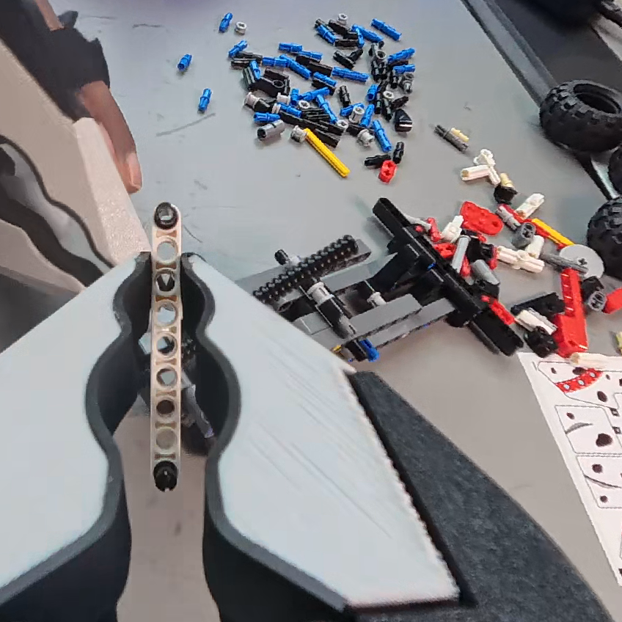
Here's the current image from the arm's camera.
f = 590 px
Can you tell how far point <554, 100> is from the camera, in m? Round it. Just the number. 0.44
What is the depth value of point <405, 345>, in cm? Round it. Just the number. 30
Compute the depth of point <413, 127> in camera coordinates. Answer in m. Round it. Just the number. 0.41
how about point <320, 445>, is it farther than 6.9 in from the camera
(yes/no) No
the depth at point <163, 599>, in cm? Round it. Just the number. 20
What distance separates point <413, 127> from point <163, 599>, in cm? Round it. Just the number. 32
